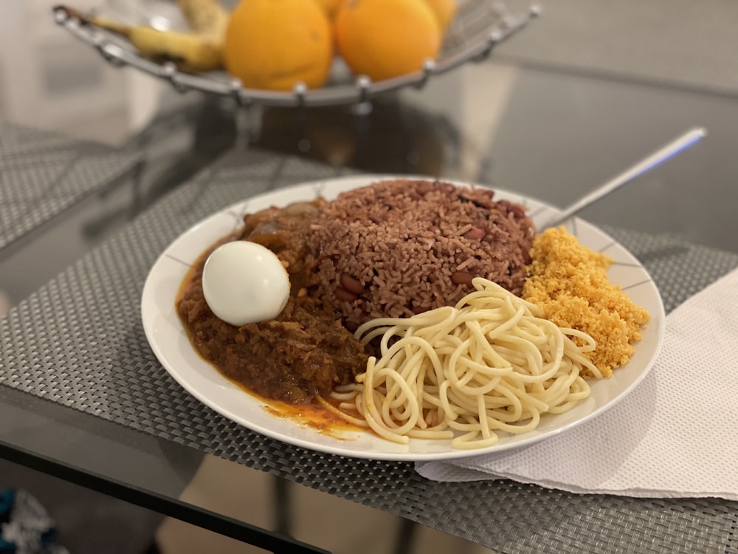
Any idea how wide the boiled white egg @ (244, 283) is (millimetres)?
44 millimetres
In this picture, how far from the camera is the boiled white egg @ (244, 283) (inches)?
22.1 inches
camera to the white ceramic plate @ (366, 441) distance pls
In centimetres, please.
53.0 centimetres
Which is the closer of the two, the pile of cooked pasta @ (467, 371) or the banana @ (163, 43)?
the pile of cooked pasta
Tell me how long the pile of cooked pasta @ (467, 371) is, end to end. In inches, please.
5.7 inches
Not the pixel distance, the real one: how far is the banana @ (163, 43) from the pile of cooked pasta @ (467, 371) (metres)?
0.382 metres
